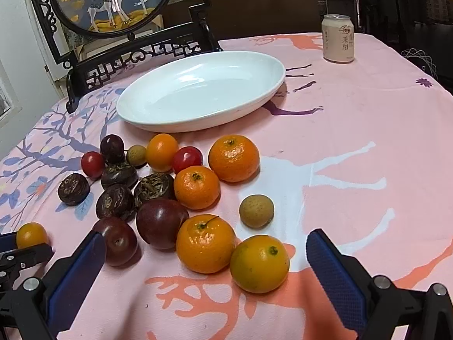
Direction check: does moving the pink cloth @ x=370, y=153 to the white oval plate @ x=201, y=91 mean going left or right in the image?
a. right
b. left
b
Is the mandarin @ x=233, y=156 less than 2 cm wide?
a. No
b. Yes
a
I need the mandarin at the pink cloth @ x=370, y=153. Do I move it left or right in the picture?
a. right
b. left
a
